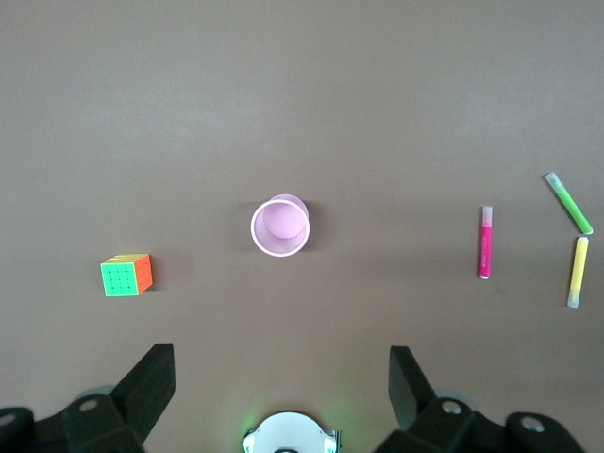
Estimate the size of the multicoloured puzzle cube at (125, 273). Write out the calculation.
Physical span ≈ 7.5 cm
Opposite edges: (124, 254), (128, 295)
Span in pixels = √((128 - 124)² + (295 - 254)²) = 41 px
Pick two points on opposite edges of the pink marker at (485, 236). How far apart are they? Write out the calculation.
Physical span ≈ 13.1 cm
Opposite edges: (484, 278), (487, 206)
Span in pixels = √((487 - 484)² + (278 - 206)²) = 72 px
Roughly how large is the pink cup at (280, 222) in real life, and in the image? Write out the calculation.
Physical span ≈ 9.7 cm
Opposite edges: (280, 194), (280, 256)
Span in pixels = 256 - 194 = 62 px
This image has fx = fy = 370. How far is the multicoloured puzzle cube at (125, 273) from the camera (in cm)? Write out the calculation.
Depth = focal length · physical span / span in pixels = 370 · 7.5 / 41 = 67.7 cm
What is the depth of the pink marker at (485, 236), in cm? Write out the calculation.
Depth = focal length · physical span / span in pixels = 370 · 13.1 / 72 = 67.3 cm
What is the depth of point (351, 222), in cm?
65.3
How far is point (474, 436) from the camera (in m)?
0.098
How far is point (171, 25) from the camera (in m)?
0.597
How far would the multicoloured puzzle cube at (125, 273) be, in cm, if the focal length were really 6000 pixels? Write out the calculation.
Depth = focal length · physical span / span in pixels = 6000 · 7.5 / 41 = 1097.6 cm
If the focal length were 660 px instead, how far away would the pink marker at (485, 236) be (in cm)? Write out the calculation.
Depth = focal length · physical span / span in pixels = 660 · 13.1 / 72 = 120.1 cm
